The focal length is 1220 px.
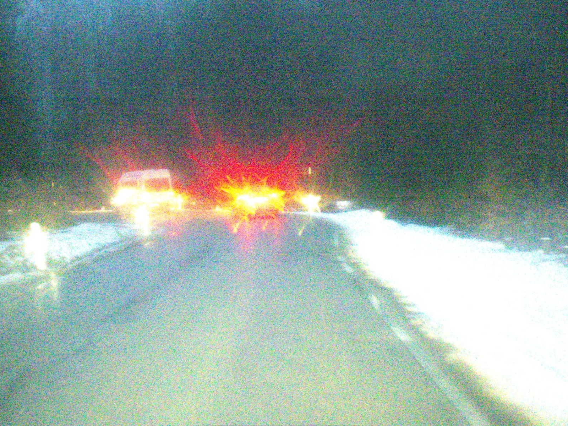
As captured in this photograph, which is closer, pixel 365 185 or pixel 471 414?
pixel 471 414

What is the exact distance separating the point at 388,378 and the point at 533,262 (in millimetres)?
15205

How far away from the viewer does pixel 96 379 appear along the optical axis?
31.8 feet

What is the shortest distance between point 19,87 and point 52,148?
25.7 feet

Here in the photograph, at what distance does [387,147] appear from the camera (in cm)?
6571

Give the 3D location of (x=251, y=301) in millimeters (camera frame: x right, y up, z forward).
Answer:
(-423, -1155, 15940)

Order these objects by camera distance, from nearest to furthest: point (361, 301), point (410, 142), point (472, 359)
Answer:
point (472, 359) → point (361, 301) → point (410, 142)

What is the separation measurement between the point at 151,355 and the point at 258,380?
5.77 feet

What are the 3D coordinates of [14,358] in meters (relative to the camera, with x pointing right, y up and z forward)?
(-2.46, -1.31, 11.03)

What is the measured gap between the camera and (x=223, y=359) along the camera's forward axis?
10.7 meters

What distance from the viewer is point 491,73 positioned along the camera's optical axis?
33.3 m

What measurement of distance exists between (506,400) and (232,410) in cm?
219

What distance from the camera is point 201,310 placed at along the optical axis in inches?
595

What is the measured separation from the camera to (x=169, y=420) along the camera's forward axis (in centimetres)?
777

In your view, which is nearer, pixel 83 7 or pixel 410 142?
pixel 83 7

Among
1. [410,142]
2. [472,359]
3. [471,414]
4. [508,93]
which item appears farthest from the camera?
[410,142]

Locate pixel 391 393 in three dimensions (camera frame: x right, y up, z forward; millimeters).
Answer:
(803, -1339, 9125)

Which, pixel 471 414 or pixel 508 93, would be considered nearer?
pixel 471 414

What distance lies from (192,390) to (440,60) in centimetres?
3161

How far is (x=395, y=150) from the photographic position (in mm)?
60607

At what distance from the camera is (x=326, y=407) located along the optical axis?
841 centimetres

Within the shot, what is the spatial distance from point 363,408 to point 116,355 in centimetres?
343

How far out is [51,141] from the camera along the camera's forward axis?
168 feet
